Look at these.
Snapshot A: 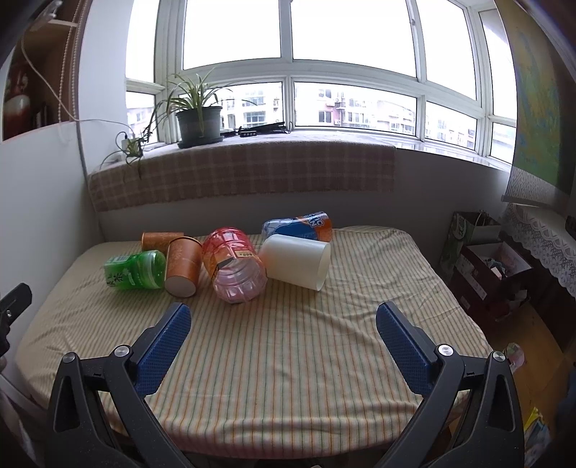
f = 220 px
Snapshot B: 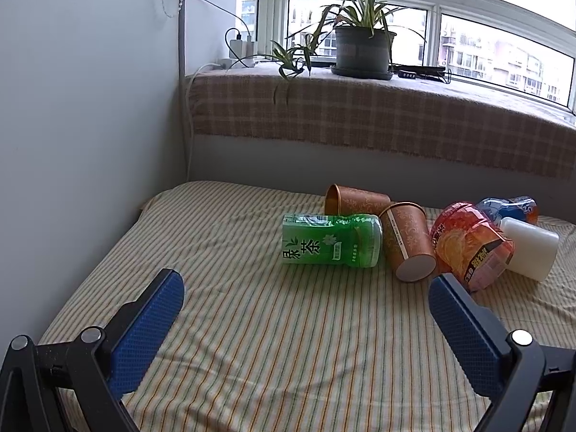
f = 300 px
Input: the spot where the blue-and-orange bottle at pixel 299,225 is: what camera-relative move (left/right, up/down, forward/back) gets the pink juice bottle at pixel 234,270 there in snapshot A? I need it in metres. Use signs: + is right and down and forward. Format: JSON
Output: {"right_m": 0.092, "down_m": -0.066, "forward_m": 0.117}
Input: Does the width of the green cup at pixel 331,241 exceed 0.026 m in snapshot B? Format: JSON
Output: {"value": true}
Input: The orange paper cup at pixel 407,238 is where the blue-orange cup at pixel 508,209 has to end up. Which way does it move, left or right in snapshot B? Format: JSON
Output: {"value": "left"}
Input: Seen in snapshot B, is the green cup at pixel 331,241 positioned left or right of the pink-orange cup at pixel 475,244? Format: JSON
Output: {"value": "left"}
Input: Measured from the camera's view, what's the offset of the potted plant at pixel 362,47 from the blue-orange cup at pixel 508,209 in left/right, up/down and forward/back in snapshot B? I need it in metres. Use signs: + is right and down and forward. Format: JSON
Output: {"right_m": -0.195, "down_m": -0.343, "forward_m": 0.199}
